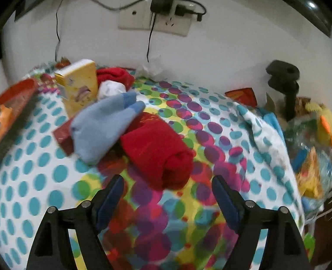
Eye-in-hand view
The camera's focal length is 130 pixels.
### Depth-wise, how much farther is the red rolled cloth @ (158, 152) than the spot at (234, 195)?
A) 4.6 centimeters
B) 9.8 centimeters
A

### Say the depth of the spot at (160, 26).
A) 13.9 centimeters
B) 57.6 centimeters
C) 22.3 centimeters
D) 35.8 centimeters
C

### camera to the spot at (195, 97) distance pls
A) 27.2 centimeters
B) 17.4 centimeters
C) 42.3 centimeters
D) 11.2 centimeters
A

### how far away is the spot at (152, 230) from the camera in this shot
A) 15.5 centimeters
B) 34.0 centimeters
C) 10.5 centimeters
D) 23.0 centimeters
C

### If I'm looking through this camera, how far away is the spot at (184, 241)?
A) 3.7 centimeters
B) 6.1 centimeters
C) 10.0 centimeters
D) 2.2 centimeters
C

### What's the range from the camera to the spot at (173, 85)?
A) 16.3 centimeters
B) 29.2 centimeters
B

### Would you say the spot at (176, 224) lies more than 7 centimeters from where the camera is?
A) Yes
B) No
A

